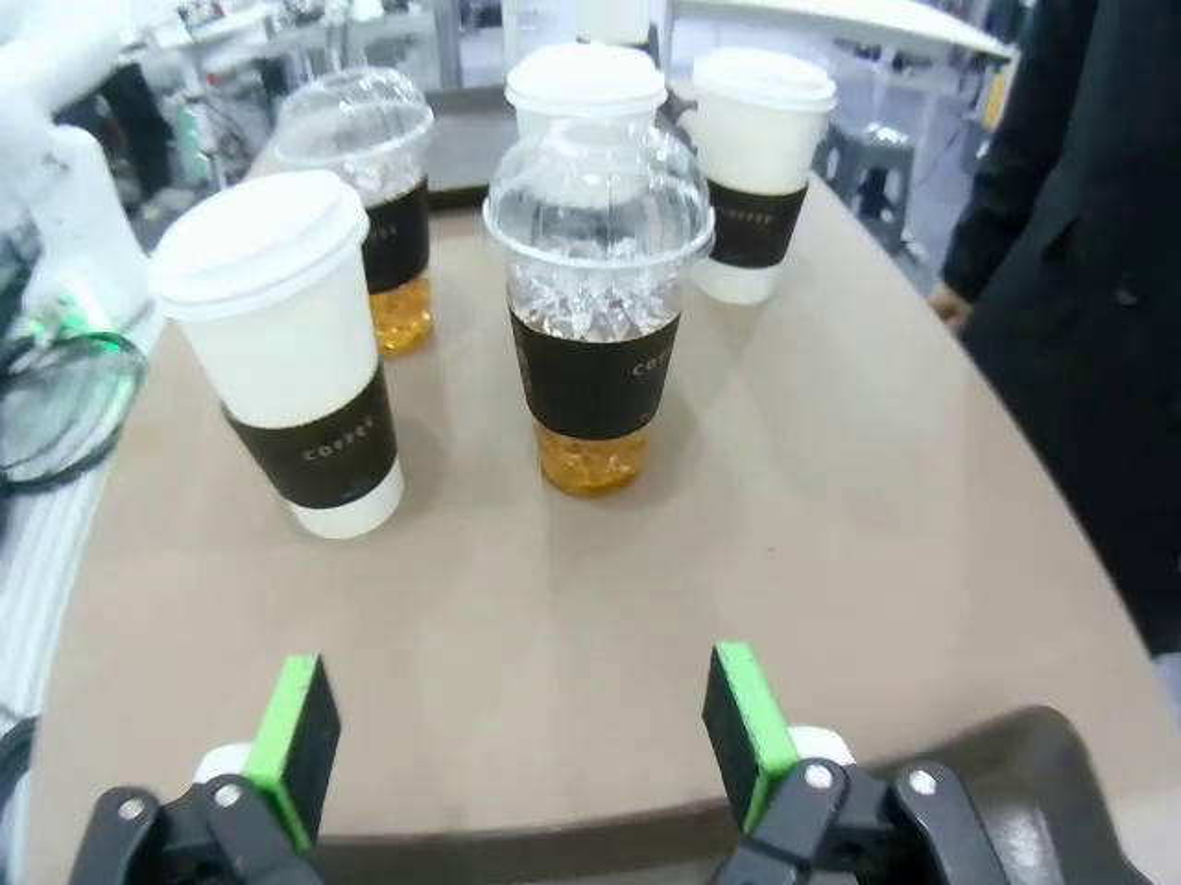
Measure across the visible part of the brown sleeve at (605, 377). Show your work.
Real span ~ 6.3 cm
Edges: (522, 374), (666, 380)
Apparent span = sqrt((666 - 522)**2 + (380 - 374)**2) = 144 px
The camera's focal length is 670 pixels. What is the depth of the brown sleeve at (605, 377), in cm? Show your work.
Distance = focal length * real span / apparent span = 670 * 6.3 / 144 = 29.3 cm
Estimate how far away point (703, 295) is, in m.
0.466
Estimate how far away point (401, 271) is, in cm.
37.2
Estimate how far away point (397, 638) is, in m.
0.289
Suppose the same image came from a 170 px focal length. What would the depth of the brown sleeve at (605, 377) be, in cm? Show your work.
Distance = focal length * real span / apparent span = 170 * 6.3 / 144 = 7.4 cm
